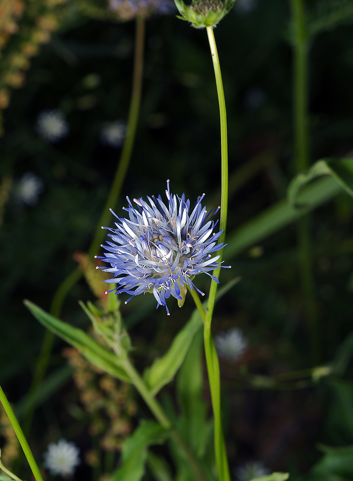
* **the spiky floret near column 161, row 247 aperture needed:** 2.4 cm.
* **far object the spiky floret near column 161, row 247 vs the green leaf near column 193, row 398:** The green leaf.
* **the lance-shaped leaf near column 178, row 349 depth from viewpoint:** 13.8 cm.
